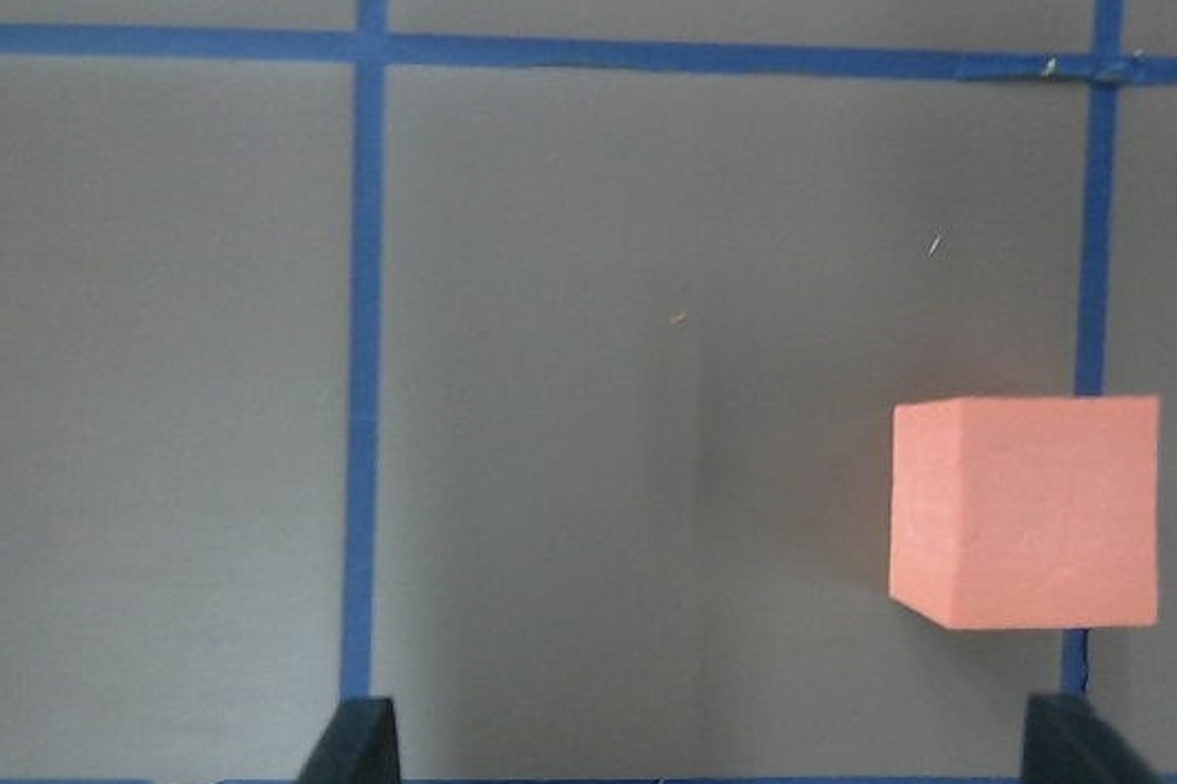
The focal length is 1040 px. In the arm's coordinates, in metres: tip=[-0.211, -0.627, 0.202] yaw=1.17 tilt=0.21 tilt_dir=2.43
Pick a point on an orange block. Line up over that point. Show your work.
Orange block: pixel (1022, 496)
Going straight down, the gripper lands at: (645, 584)
Gap right in the image ≈ 0.103 m
Gap up in the image ≈ 0.029 m
Image right, in the arm's axes = (cos(yaw), sin(yaw)) = (cos(1.17), sin(1.17)) = (0.390, 0.921)
Image up, in the arm's axes = (-sin(yaw), cos(yaw)) = (-0.921, 0.390)
Move = gap right × image right + gap up × image up = 0.103 × (0.390, 0.921) + 0.029 × (-0.921, 0.390) = (0.013, 0.106) m
New position = tip + move = (-0.211, -0.627) + (0.013, 0.106) = (-0.198, -0.521) m
Length of the move = √(0.013² + 0.106²) = 0.107 m
Lined up before the move (within 0.02 m)? 0.107 ≥ 0.02, so no
